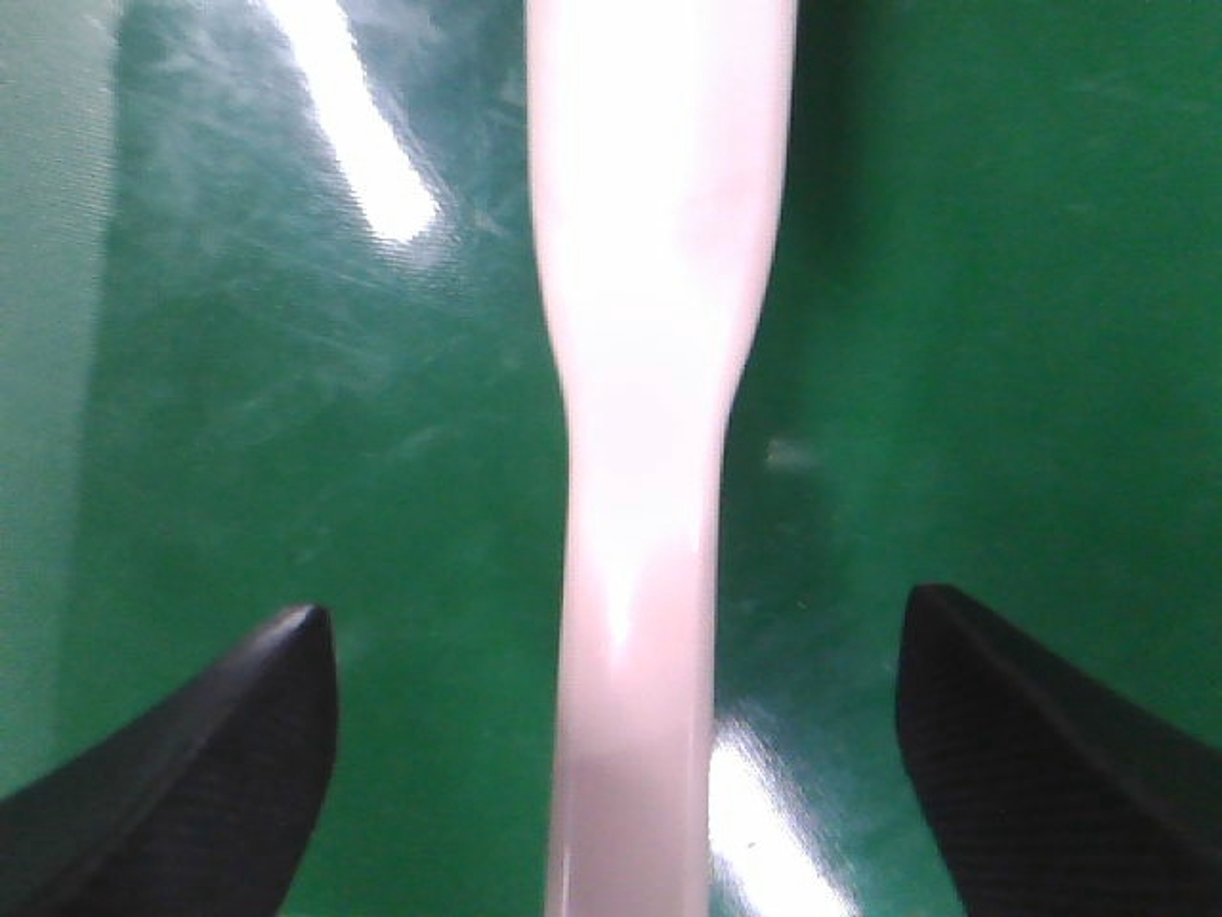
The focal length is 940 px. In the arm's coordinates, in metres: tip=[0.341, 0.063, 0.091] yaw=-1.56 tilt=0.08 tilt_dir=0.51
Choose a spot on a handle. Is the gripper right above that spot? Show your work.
Handle: pixel (638, 478)
Where the gripper would land: (619, 595)
Offset right in the image ~ 0.002 m
Offset up in the image ~ 0.016 m
Image right, in the arm's axes = (cos(yaw), sin(yaw)) = (cos(-1.56), sin(-1.56)) = (0.011, -1.000)
Image up, in the arm's axes = (-sin(yaw), cos(yaw)) = (1.000, 0.011)
Move = offset right * image right + offset up * image up = 0.002 * (0.011, -1.000) + 0.016 * (1.000, 0.011) = (0.016, -0.002) m
New position = tip + move = (0.341, 0.063) + (0.016, -0.002) = (0.357, 0.061) m
Length of the move = sqrt(0.016**2 + (-0.002)**2) = 0.016 m
Lined up (within 0.02 m)? 0.016 < 0.02, so yes
